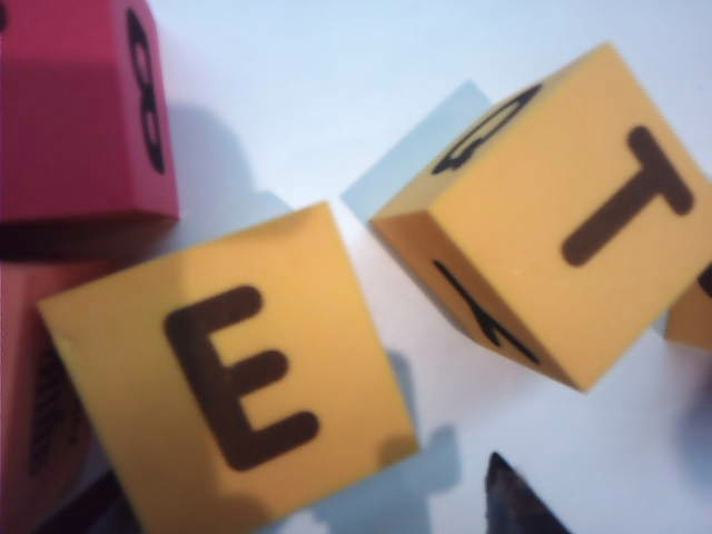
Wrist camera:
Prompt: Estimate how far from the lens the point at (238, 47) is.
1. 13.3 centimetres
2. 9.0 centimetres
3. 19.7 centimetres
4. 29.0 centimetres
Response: 1.

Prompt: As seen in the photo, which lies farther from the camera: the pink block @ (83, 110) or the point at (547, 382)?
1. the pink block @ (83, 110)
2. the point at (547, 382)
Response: 2.

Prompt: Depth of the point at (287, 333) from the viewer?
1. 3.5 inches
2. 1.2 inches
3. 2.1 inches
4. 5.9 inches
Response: 1.

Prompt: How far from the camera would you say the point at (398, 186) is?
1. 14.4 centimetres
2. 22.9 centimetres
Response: 1.

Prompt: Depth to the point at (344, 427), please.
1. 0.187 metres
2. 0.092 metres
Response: 2.

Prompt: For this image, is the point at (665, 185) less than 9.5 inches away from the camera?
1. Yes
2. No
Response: 1.

